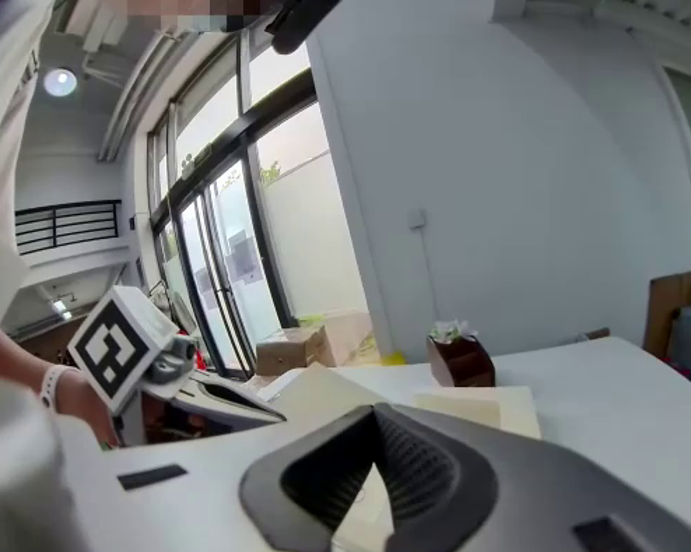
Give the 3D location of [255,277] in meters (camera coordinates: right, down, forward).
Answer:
(-0.825, 0.003, 1.887)

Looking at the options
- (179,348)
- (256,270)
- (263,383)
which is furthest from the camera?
(256,270)

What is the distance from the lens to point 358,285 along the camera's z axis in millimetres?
1437

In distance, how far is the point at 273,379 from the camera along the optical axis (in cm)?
122.6

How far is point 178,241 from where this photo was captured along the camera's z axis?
92.68 inches

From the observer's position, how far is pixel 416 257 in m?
1.030

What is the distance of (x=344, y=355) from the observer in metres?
1.566

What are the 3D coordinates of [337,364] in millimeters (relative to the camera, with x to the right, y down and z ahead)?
(-71, 710, 1618)

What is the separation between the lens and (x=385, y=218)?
1076 mm

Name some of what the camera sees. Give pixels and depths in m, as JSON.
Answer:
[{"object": "folder", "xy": [477, 404], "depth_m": 0.287}]

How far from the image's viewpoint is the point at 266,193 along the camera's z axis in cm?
172.6

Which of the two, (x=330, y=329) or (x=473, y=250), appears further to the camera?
(x=330, y=329)

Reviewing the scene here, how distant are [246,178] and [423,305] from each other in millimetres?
1752

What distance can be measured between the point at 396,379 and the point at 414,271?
0.632 metres

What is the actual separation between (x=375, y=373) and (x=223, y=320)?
2.134 m

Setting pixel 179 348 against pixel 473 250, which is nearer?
pixel 179 348

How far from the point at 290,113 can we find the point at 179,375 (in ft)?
6.511

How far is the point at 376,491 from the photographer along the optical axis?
0.211 metres
